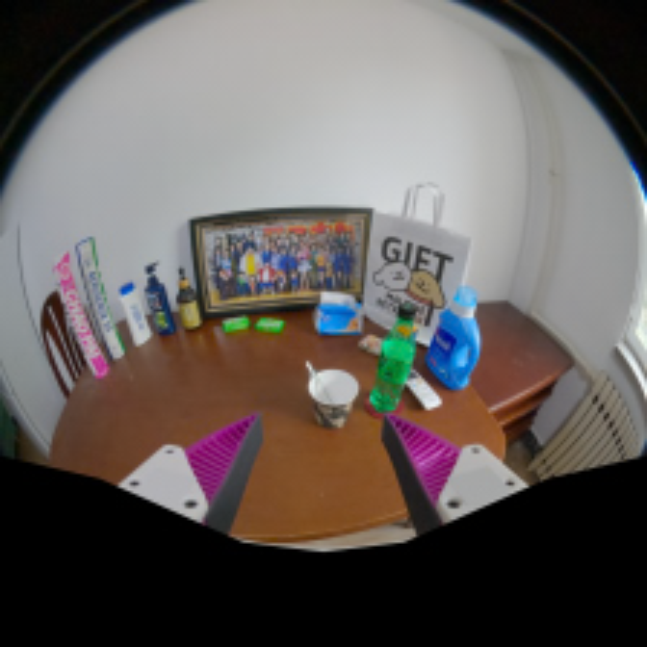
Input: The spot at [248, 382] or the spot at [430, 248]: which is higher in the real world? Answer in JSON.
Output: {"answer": "spot at [430, 248]"}
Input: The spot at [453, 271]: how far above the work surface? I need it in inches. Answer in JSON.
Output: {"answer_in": 9.9}
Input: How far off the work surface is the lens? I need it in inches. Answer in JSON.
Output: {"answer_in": 17.2}
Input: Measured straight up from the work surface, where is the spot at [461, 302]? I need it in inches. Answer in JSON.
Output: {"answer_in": 8.5}
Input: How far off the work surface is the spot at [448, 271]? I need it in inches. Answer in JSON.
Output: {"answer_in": 9.7}
